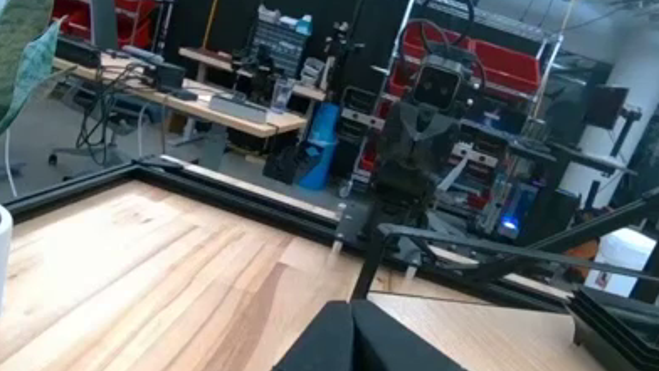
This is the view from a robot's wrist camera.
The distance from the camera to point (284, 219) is 79.6cm.
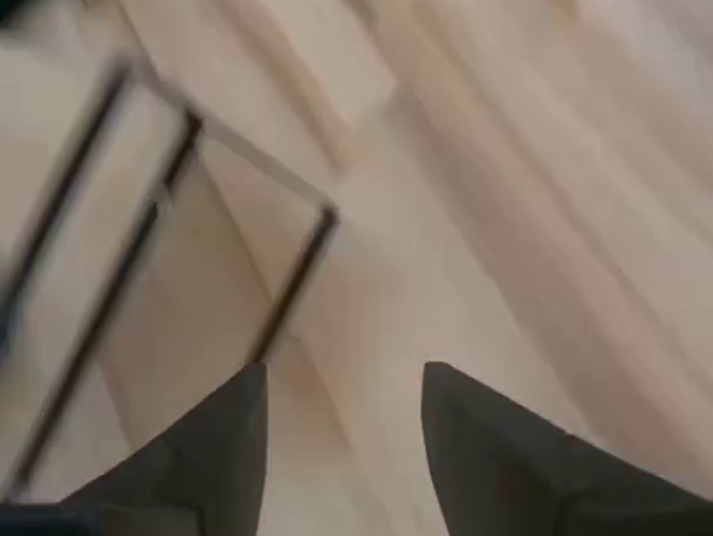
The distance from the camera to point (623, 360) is 28.0cm.
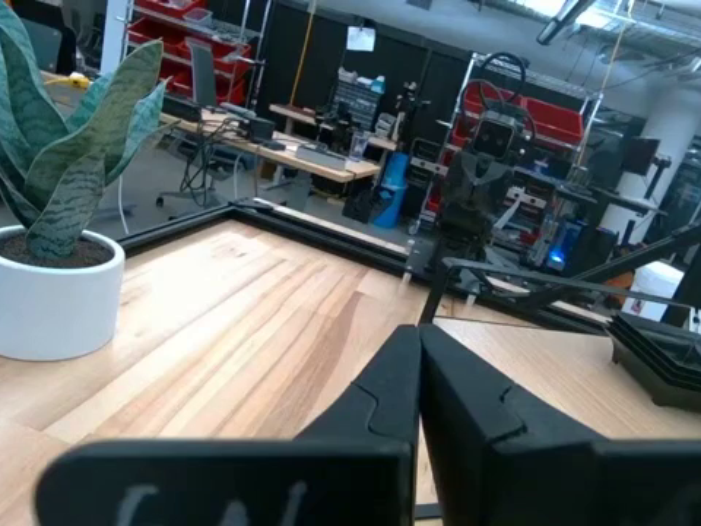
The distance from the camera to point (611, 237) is 353.9cm.
